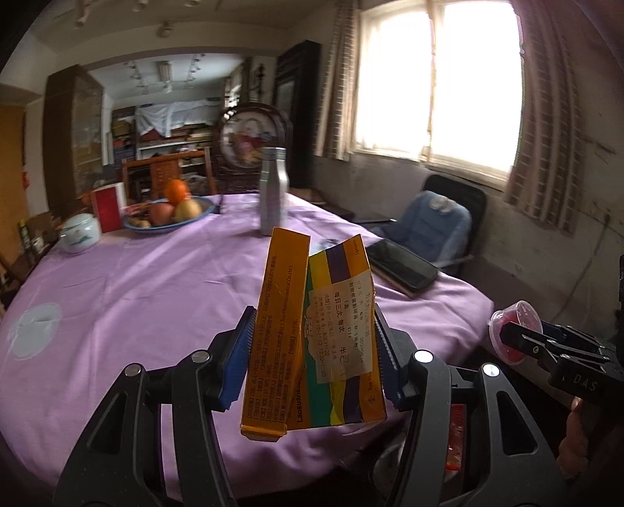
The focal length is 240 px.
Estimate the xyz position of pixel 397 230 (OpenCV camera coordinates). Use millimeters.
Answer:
(442, -105, 1197)

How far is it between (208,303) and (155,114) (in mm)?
4862

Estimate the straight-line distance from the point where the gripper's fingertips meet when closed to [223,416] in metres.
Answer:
0.149

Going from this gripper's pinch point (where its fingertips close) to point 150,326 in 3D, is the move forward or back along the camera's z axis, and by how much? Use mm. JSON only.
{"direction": "forward", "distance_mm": 130}

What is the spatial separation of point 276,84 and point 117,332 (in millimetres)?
2590

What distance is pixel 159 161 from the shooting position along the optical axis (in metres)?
1.065

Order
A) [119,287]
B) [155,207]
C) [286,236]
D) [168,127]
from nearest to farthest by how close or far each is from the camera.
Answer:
1. [286,236]
2. [119,287]
3. [155,207]
4. [168,127]

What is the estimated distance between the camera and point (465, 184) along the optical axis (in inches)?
34.12

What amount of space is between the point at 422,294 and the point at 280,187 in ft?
1.193

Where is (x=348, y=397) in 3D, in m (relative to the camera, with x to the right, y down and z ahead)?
(0.016, 0.066, 0.092)

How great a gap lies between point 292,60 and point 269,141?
176.5 cm

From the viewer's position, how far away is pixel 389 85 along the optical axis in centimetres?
112.6

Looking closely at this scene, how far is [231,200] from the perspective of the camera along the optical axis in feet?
2.745

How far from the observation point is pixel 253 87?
2.573 meters

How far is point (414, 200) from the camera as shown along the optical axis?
3.579 feet

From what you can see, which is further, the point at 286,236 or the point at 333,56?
the point at 333,56

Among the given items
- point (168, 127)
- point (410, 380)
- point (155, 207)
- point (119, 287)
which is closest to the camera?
point (410, 380)

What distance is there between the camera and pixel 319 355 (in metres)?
0.106

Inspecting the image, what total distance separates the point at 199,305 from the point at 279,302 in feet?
0.854

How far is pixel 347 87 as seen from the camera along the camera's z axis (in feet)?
4.271

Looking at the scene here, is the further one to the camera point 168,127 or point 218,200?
point 168,127

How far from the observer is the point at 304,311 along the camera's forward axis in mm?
120

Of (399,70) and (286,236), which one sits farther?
(399,70)

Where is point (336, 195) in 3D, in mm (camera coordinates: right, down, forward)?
(185, -421, 1810)

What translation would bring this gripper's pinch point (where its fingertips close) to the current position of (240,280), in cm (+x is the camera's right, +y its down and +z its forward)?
(-11.9, 1.4, 25.3)

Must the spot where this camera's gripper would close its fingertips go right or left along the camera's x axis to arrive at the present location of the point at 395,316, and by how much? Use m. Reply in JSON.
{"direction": "right", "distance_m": 0.113}

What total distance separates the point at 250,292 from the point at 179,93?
488.4cm
